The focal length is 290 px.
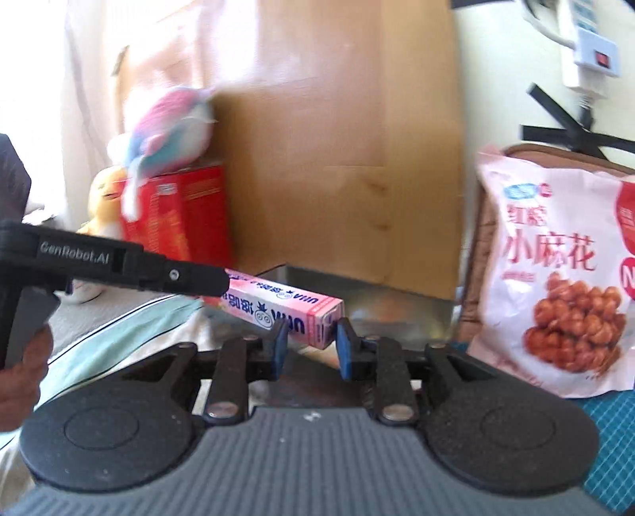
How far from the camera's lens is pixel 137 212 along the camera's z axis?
1.176 ft

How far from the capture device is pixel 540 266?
0.645ft

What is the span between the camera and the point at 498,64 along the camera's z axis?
22.9 centimetres

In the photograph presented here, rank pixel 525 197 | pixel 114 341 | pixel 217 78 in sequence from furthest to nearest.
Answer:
pixel 217 78 → pixel 114 341 → pixel 525 197

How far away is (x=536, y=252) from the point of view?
0.20m

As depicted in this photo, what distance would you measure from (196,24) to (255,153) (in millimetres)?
291

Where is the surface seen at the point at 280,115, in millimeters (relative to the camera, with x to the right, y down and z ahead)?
(-37, -185, 367)

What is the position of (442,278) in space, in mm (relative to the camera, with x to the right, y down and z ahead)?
(173, 32, 354)

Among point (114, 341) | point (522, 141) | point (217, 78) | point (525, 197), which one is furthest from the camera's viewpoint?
point (217, 78)

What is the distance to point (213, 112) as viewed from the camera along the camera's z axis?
1.392 ft

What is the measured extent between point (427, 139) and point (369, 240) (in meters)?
0.15

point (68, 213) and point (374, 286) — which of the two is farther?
point (68, 213)

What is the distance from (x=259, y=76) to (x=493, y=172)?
0.33 metres

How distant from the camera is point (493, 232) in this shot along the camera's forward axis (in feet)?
0.93

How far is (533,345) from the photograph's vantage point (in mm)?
191

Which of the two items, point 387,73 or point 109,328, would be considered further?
point 109,328

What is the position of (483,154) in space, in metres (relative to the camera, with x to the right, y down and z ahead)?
(0.184, -0.104, 0.260)

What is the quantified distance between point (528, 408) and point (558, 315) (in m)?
0.21

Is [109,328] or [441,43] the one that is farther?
[109,328]

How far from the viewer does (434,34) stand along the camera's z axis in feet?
0.78

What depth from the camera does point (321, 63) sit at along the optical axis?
0.31m

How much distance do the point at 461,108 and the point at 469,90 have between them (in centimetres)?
3.5

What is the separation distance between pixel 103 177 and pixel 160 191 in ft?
0.71
